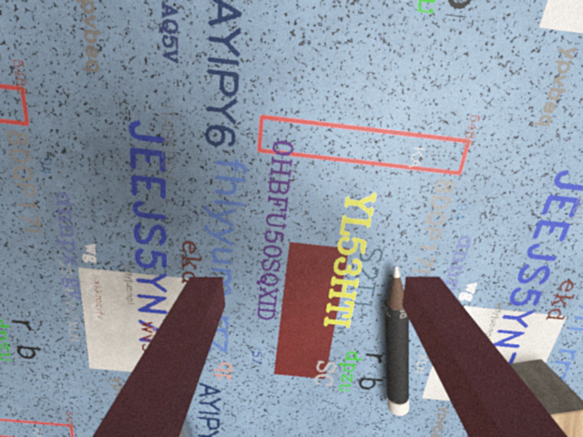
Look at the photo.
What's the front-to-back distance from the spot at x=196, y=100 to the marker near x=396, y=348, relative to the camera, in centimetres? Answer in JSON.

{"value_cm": 2.7}

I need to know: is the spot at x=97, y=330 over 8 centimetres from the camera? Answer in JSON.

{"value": true}

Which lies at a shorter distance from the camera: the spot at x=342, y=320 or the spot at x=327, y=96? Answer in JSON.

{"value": "spot at x=327, y=96"}

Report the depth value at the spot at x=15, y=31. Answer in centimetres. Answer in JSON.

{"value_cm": 12.9}

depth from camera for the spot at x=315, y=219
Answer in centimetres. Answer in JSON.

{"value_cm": 15.4}

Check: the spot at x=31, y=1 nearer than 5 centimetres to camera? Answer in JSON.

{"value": false}

